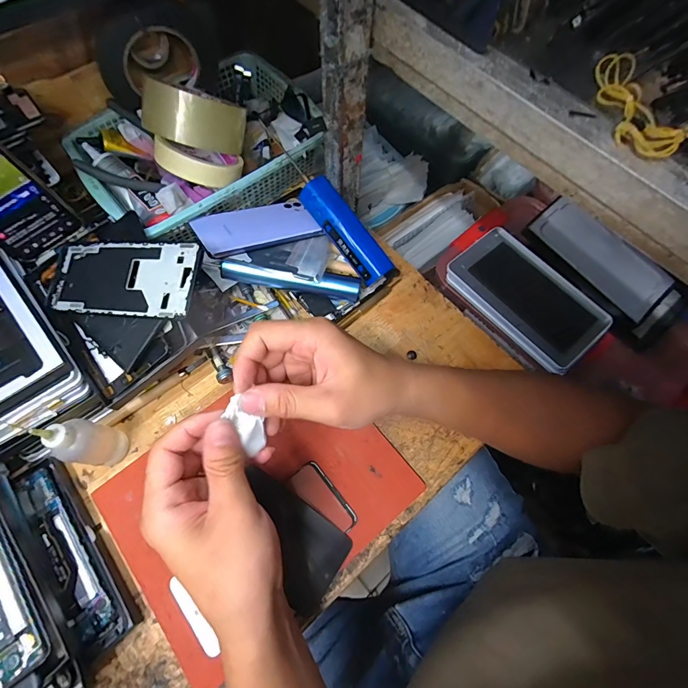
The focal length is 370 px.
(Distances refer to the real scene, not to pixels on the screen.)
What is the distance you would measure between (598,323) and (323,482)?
0.360 m

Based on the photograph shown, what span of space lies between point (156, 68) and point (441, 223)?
0.423 meters

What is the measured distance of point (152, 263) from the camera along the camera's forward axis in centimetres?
34.2

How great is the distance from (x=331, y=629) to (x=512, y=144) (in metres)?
0.575

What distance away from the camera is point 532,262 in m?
0.461

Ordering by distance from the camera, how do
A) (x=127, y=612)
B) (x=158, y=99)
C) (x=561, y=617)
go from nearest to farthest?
(x=561, y=617) → (x=127, y=612) → (x=158, y=99)

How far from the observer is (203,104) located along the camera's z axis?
0.378 m

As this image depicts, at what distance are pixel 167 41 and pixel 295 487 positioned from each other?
1.648ft

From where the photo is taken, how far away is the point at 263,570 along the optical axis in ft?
0.722

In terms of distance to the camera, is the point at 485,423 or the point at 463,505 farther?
the point at 463,505

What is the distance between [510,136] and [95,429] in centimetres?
41.5

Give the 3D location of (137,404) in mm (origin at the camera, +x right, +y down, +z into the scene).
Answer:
(-214, 63, 380)

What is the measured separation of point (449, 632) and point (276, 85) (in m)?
0.646

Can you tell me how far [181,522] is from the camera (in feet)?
0.710

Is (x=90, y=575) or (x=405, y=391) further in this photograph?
(x=90, y=575)

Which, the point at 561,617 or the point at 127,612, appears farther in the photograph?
the point at 127,612

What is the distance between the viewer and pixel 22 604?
27.3cm

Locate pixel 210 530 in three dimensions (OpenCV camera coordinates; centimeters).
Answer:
(-7.9, 11.1, 21.7)

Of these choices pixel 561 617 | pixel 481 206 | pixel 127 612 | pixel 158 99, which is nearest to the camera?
pixel 561 617

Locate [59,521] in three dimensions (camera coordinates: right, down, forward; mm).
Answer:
(-258, 161, 332)

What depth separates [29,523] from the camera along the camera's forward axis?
0.319 meters

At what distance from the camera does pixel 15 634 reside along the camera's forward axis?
26.4 centimetres

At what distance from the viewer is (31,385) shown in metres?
0.315
